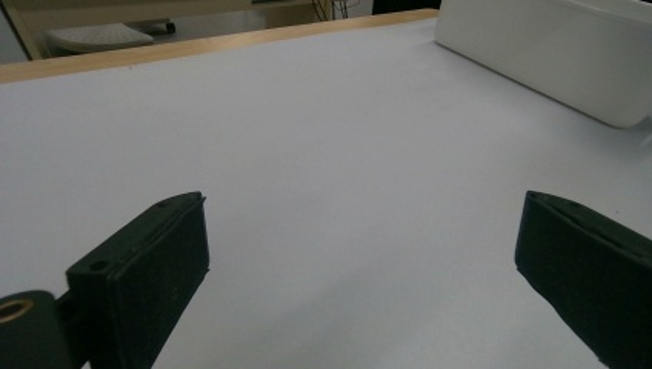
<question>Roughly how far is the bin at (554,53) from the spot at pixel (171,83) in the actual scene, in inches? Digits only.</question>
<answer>15.6</answer>
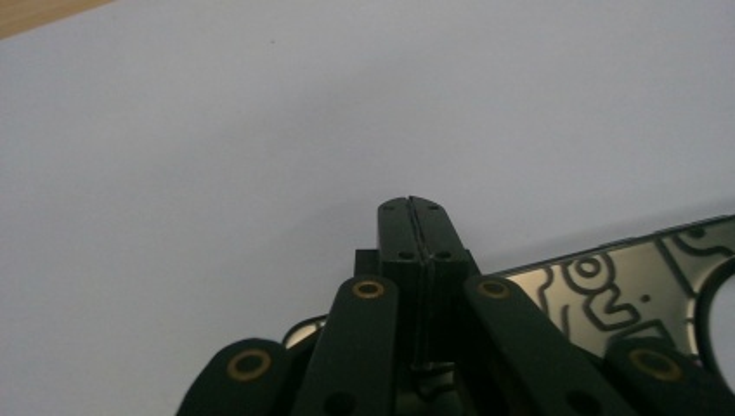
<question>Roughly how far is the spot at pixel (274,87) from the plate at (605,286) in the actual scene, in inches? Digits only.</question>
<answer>5.3</answer>
